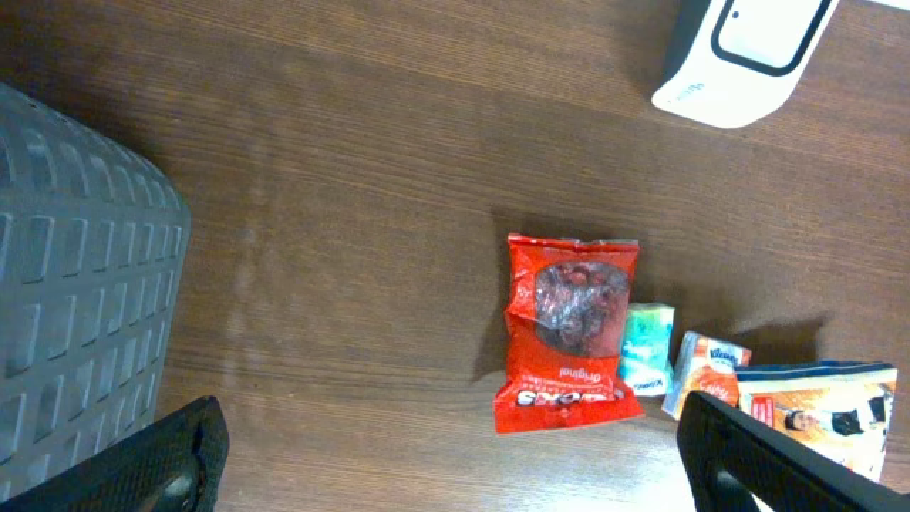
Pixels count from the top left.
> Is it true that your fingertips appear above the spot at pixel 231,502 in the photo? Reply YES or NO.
YES.
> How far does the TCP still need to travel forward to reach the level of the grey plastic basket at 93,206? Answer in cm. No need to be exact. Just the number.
12
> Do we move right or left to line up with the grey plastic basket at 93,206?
left
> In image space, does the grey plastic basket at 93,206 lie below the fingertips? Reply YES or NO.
NO.
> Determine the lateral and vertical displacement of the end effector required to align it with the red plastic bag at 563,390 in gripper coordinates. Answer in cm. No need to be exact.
right by 8; down by 18
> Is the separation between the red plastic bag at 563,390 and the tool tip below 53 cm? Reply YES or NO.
YES.
